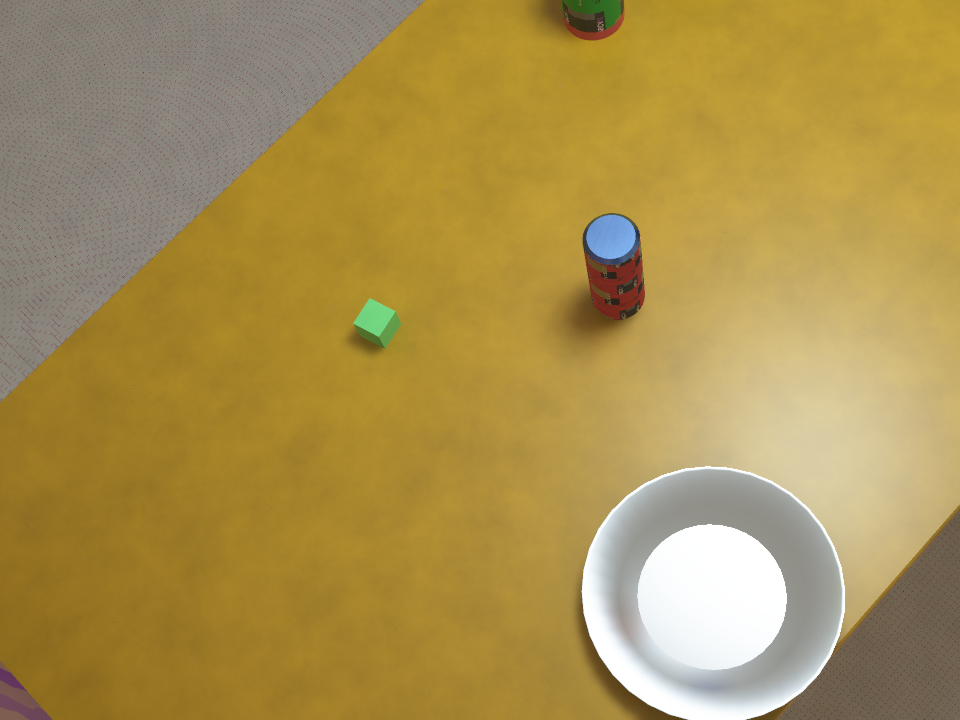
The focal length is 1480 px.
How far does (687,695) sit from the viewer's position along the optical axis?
1308 millimetres

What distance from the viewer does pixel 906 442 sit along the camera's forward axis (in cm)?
138.2

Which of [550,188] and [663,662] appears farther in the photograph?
[550,188]

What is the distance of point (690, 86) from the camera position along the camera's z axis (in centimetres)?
155.7

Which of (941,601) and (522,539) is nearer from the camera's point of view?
(522,539)

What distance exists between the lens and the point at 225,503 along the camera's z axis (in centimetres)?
145.2

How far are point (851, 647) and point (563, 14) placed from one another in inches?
43.46

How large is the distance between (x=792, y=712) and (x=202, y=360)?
1120 millimetres

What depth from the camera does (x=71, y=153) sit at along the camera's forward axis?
2.720 metres

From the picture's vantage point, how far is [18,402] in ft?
5.004

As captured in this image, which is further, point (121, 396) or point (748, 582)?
point (121, 396)

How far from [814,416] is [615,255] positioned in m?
0.251

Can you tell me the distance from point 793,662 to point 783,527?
12.3cm

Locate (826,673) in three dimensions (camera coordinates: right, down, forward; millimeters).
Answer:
(512, 463, 2188)

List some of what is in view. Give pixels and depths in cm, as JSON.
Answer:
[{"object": "plate", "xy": [713, 594], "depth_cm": 134.9}]

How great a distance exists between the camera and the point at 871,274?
57.07 inches

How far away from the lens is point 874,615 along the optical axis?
7.251 ft

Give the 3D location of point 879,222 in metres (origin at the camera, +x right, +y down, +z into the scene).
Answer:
(0.397, -0.136, 1.469)
